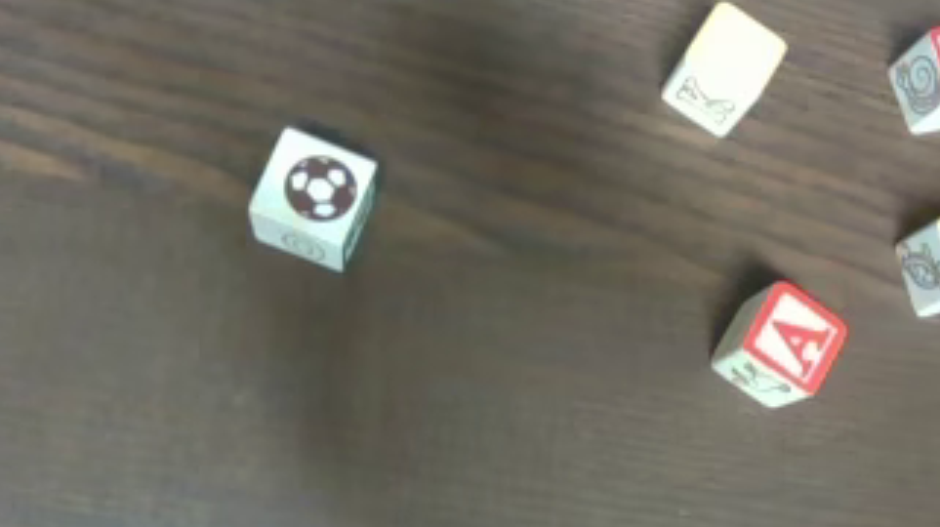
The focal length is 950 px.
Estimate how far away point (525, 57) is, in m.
0.349
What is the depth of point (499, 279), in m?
0.329
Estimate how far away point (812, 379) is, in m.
0.316
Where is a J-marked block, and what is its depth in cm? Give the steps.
Position in the image: (786, 335)
Endpoints: (751, 393), (812, 300)
Span in pixels = √((812 - 751)² + (393 - 300)²) = 111 px
True span ≈ 3.8 cm
Depth = focal length · true span / span in pixels = 950 · 3.8 / 111 = 32.5 cm
